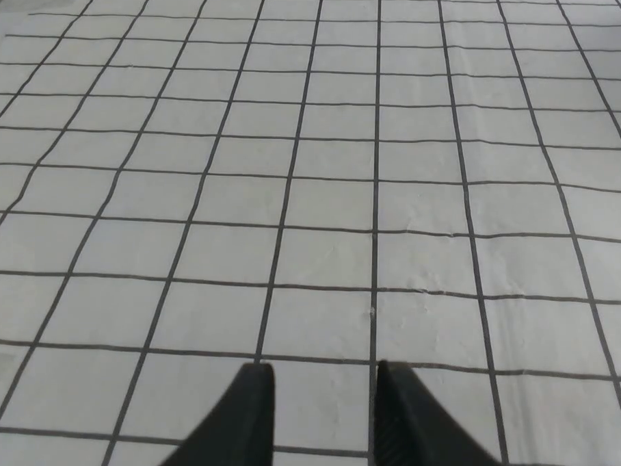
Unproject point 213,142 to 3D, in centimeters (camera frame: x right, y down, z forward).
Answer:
(-5.9, -5.5, 37.3)

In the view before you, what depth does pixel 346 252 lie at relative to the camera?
304 millimetres

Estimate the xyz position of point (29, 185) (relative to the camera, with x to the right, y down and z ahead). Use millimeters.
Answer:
(-157, -27, 344)

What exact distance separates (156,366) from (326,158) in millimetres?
162

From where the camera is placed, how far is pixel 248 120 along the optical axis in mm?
390

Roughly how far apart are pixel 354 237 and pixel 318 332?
0.063 meters

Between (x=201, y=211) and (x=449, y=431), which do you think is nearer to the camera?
(x=449, y=431)

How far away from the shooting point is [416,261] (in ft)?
0.982

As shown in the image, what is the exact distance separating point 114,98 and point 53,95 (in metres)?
0.042

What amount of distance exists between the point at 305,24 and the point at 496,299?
295 mm

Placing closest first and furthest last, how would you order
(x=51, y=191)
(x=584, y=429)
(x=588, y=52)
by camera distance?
1. (x=584, y=429)
2. (x=51, y=191)
3. (x=588, y=52)

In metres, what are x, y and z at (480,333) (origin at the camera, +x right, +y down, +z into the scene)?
(0.073, 0.043, 0.268)

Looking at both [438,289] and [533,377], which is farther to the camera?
[438,289]

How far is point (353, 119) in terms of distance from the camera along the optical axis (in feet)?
1.280

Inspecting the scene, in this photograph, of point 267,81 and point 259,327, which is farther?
point 267,81

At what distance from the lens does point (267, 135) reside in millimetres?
378

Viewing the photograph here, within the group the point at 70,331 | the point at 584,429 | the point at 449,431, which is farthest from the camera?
the point at 70,331

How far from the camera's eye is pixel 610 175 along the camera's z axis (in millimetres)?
347

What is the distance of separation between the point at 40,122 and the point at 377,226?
0.227 m

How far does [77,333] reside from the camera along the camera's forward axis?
26.9 centimetres

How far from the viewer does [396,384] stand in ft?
0.335

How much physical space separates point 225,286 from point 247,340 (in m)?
0.034

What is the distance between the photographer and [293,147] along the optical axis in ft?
1.210
